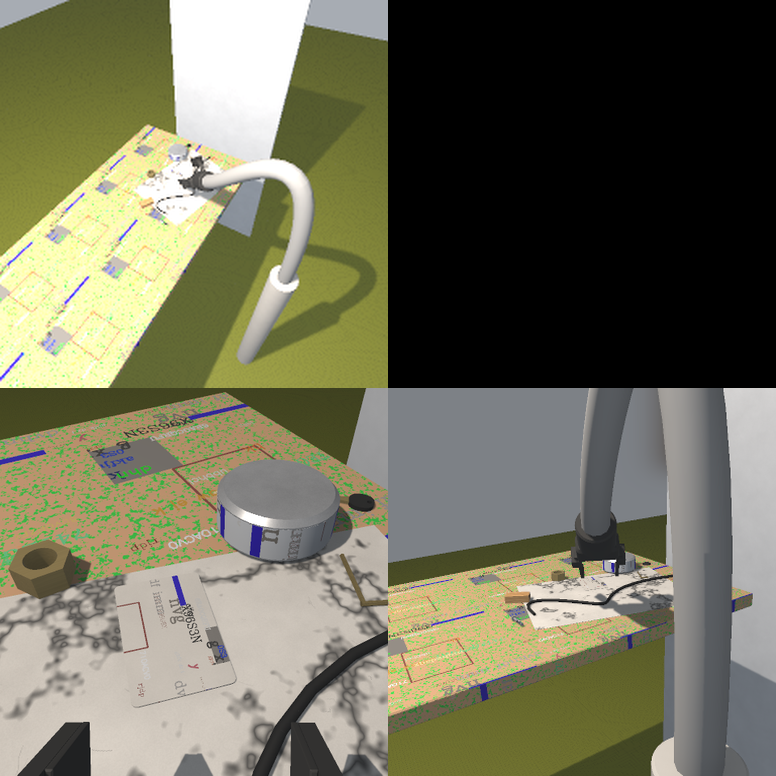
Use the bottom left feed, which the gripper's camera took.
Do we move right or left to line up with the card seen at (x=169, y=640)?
Left.

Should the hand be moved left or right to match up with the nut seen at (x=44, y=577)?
Left.

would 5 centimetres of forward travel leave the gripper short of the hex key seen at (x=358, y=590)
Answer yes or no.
Yes.

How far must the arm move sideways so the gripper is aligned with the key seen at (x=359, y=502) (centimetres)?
12.0 centimetres right.

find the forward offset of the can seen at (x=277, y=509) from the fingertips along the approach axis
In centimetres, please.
Around 13.9 centimetres.

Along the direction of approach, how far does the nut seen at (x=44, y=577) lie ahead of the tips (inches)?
Around 4.6 inches.

